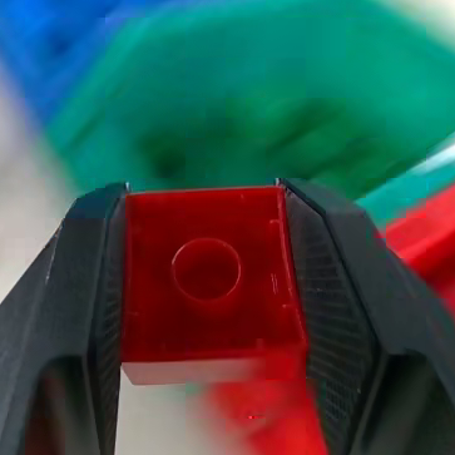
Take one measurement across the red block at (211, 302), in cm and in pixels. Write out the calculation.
Actual size ≈ 3.4 cm
Edge pixels: (207, 191), (215, 380)
Apparent size = √((215 - 207)² + (380 - 191)²) = 189 px
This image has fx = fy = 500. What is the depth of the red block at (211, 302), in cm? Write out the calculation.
Distance = focal length · actual size / apparent size = 500 · 3.4 / 189 = 9.0 cm
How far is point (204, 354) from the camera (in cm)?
8.0
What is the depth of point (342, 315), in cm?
6.5
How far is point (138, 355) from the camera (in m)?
0.081
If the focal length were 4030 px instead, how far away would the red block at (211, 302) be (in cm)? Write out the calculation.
Distance = focal length · actual size / apparent size = 4030 · 3.4 / 189 = 72.5 cm
